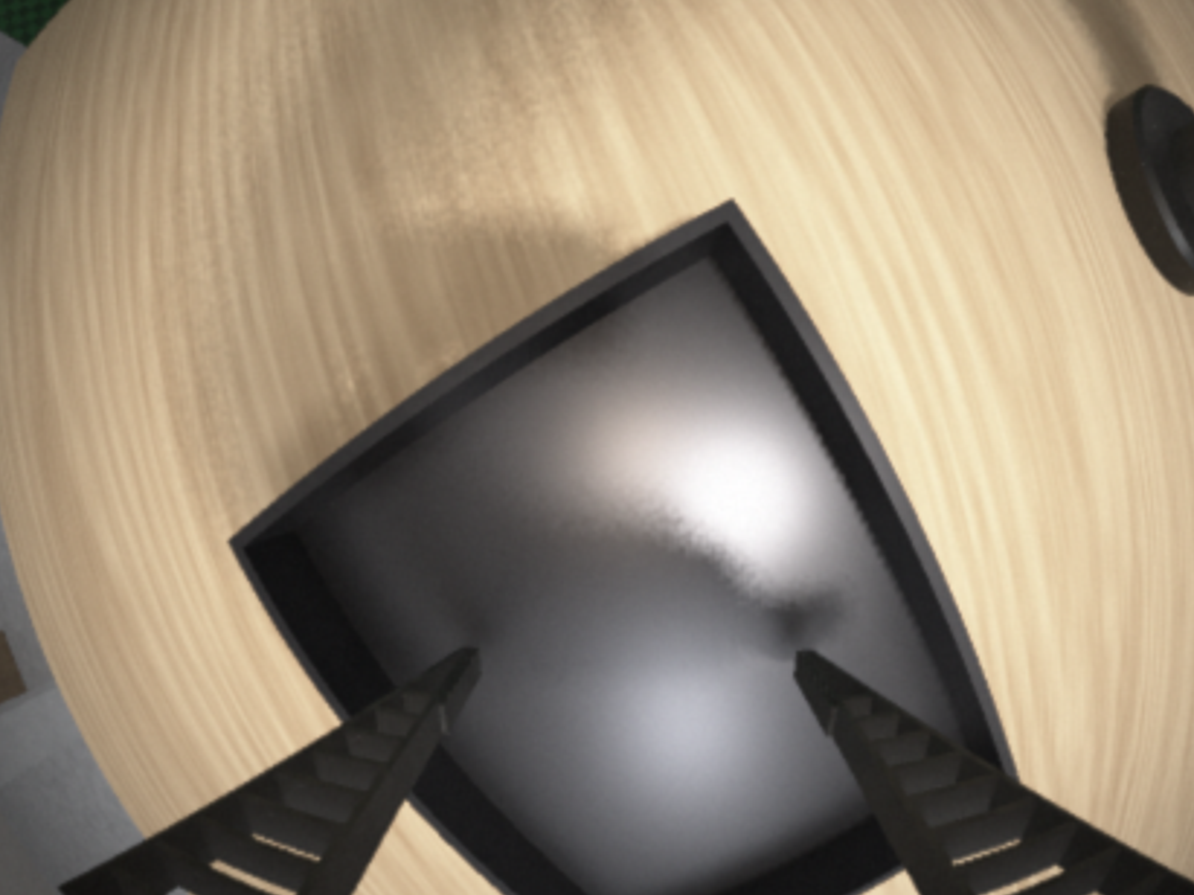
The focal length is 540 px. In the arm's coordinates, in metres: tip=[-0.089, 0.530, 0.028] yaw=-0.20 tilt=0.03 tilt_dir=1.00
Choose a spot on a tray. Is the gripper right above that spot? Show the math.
Tray: at (634, 602)
Where the gripper would land: (637, 655)
Gap right in the picture: about -0.001 m
Gap up in the picture: about 0.015 m
Picture right, in the arm's axes = (cos(yaw), sin(yaw)) = (cos(-0.20), sin(-0.20)) = (0.980, -0.199)
Picture up, in the arm's axes = (-sin(yaw), cos(yaw)) = (0.199, 0.980)
Move = gap right * picture right + gap up * picture up = -0.001 * (0.980, -0.199) + 0.015 * (0.199, 0.980) = (0.002, 0.015) m
Target = tip + move = (-0.089, 0.530) + (0.002, 0.015) = (-0.087, 0.545) m
Length of the move = sqrt(0.002^2 + 0.015^2) = 0.015 m
Lined up (within 0.02 m)? 0.015 < 0.02, so yes
